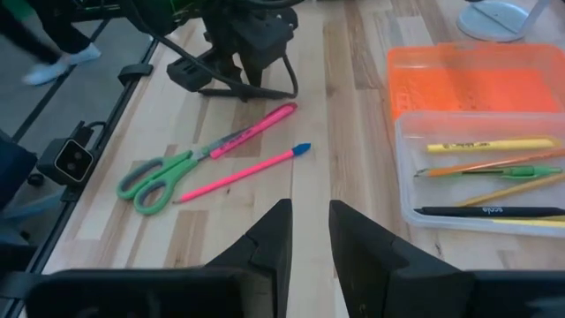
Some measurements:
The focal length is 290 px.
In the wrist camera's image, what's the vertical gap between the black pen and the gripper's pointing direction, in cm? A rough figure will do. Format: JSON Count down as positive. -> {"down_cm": 9}
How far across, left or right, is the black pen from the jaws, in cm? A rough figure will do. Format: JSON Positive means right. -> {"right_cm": 14}
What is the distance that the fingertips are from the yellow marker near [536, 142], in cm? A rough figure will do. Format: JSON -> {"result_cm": 34}
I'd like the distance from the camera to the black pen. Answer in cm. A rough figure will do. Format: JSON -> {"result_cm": 29}
